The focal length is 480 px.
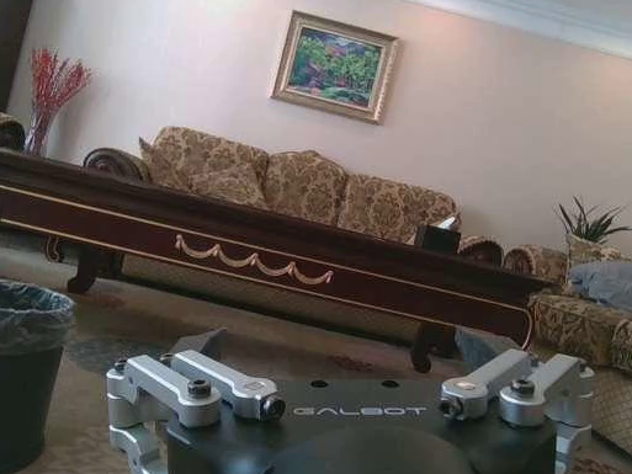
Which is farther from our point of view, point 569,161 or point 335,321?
point 569,161

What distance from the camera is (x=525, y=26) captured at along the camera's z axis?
3.475 m

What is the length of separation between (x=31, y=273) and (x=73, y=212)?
3.397 ft

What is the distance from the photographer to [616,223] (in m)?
3.527

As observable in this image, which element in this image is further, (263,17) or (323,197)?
(263,17)

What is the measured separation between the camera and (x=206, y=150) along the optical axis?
310.4 cm

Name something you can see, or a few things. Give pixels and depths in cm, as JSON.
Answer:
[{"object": "table", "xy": [239, 256], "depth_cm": 136.8}]

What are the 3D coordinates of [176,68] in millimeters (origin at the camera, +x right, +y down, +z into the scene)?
(-983, -1196, 3392)

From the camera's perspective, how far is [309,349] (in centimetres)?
202.9

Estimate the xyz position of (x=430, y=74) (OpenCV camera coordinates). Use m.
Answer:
(0.828, -1.177, 3.455)

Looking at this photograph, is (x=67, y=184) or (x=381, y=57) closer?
(x=67, y=184)

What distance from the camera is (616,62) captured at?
351.5 cm

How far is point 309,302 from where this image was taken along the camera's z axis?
2470mm

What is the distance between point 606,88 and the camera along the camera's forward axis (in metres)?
3.511

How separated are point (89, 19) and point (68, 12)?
0.151m

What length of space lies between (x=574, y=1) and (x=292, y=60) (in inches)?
80.43

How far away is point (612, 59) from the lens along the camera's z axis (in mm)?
3514

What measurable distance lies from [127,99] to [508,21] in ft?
9.187
